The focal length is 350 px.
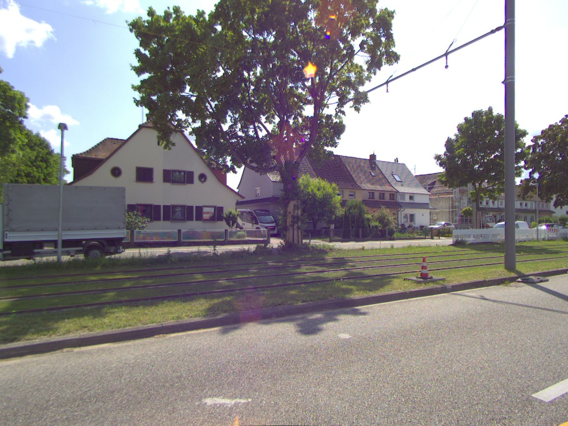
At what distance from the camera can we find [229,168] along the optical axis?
2306 centimetres

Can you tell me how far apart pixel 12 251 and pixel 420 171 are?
199ft

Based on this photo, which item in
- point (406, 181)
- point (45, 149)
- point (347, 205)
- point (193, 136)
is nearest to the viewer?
point (193, 136)

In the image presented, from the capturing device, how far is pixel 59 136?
38.2 ft

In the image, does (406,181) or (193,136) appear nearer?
(193,136)

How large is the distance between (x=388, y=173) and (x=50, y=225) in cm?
4462

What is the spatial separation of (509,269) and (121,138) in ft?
96.8

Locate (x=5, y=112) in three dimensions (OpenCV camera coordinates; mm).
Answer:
(-9440, -3291, 11867)

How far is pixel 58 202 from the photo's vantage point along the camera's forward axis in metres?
11.6

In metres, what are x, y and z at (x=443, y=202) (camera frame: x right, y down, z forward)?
(24.73, -1.50, 54.36)

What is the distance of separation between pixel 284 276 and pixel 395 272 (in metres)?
3.24

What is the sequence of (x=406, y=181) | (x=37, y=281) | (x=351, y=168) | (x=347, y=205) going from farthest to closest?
1. (x=406, y=181)
2. (x=351, y=168)
3. (x=347, y=205)
4. (x=37, y=281)

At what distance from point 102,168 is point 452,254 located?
23602 mm

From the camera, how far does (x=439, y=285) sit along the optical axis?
8130 millimetres

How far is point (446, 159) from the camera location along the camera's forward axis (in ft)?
86.3

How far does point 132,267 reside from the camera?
11.3 m

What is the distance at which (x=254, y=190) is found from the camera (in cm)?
4106

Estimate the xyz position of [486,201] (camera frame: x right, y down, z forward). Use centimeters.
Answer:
(3405, -190, 5898)

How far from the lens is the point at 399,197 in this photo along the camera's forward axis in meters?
47.8

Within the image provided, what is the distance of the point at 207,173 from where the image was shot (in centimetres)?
2967

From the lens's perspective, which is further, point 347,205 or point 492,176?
point 347,205

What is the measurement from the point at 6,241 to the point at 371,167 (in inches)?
1735

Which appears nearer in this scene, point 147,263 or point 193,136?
point 147,263
